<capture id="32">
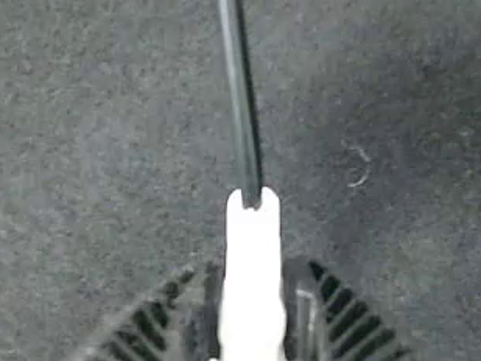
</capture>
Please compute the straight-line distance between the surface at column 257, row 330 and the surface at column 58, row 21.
94 mm.
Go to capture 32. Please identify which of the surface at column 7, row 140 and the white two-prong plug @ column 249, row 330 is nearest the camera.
The white two-prong plug @ column 249, row 330.
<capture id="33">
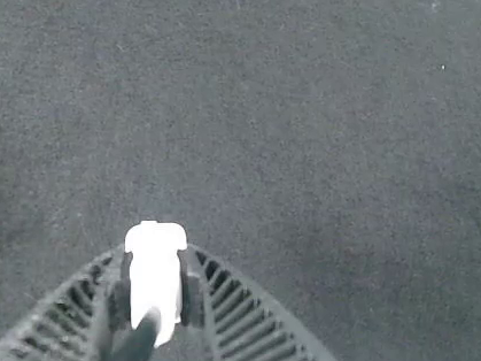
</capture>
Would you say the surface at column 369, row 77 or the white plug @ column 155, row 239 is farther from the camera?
The surface at column 369, row 77.
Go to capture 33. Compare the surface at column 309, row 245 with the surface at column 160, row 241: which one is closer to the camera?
The surface at column 160, row 241.
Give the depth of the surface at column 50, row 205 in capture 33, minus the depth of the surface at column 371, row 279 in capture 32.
60 mm.
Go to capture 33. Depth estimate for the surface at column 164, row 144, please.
229 mm.
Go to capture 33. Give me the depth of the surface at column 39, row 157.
221 mm.
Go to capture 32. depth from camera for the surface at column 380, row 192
152 mm.
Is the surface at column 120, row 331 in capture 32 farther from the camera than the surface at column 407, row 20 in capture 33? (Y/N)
N.
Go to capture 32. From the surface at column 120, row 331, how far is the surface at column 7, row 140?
88 mm.
